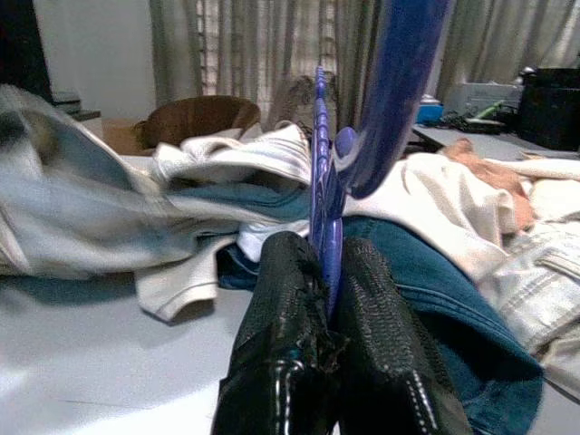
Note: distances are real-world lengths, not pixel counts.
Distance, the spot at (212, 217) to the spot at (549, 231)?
10.6 in.
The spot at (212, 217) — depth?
12.2 in.
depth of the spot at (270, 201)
13.1 in.
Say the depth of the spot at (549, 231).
11.2 in.
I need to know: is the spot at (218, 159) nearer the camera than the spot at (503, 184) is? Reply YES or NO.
YES.
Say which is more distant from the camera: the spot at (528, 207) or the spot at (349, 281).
The spot at (528, 207).
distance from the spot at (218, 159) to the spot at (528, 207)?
11.0 in.
